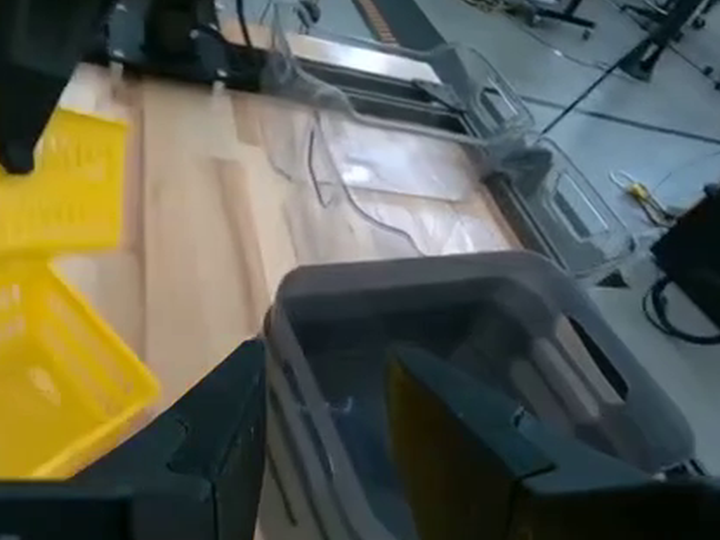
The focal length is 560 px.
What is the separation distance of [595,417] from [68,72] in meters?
0.326

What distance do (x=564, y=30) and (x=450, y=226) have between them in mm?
4773

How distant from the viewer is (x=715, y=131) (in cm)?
414.5

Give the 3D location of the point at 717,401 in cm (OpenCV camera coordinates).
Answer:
(118.3, 44.1, 206.3)

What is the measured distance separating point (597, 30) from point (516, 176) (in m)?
5.176

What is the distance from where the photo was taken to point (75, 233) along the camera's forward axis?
22.2 centimetres

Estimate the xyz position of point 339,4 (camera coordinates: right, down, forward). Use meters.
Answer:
(-0.128, -1.555, 3.283)

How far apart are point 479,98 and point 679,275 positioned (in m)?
2.145

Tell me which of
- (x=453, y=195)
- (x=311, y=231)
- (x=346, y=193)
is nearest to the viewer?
(x=311, y=231)

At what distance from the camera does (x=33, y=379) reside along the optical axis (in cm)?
30.6

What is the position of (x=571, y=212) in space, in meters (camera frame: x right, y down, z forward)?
(0.193, -0.053, 0.552)

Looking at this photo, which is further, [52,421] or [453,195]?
[453,195]

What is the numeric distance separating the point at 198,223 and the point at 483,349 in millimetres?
240

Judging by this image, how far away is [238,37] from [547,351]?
50.9 centimetres

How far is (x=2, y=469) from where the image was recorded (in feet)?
0.879

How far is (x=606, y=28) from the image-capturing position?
17.077ft

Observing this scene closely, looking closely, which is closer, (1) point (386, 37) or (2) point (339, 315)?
(2) point (339, 315)

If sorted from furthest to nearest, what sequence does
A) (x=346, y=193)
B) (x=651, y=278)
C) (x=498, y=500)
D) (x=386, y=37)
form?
(x=386, y=37) > (x=651, y=278) > (x=346, y=193) > (x=498, y=500)

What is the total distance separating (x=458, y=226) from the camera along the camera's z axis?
59.3 cm

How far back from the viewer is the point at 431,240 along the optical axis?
1.828 ft

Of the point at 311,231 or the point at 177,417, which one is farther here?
the point at 311,231

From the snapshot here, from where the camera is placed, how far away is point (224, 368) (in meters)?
0.089

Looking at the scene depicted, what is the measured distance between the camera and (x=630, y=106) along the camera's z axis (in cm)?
392.6
